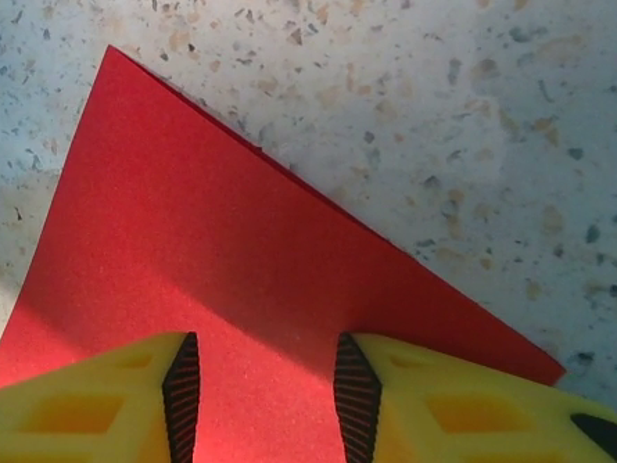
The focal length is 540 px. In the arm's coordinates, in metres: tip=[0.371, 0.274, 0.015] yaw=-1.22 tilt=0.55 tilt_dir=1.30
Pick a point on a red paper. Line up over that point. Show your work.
Red paper: at (178, 229)
Where the gripper would land: (284, 344)
Offset right in the image: about -0.023 m
Offset up in the image: about 0.019 m
Image right, in the arm's axes = (cos(yaw), sin(yaw)) = (cos(-1.22), sin(-1.22)) = (0.344, -0.939)
Image up, in the arm's axes = (-sin(yaw), cos(yaw)) = (0.939, 0.344)
Move = offset right * image right + offset up * image up = -0.023 * (0.344, -0.939) + 0.019 * (0.939, 0.344) = (0.010, 0.028) m
Goal = tip + move = (0.371, 0.274) + (0.010, 0.028) = (0.381, 0.302) m
Distance to move = sqrt(0.010^2 + 0.028^2) = 0.030 m
Lined up before the move (within 0.02 m)? 0.030 >= 0.02, so no
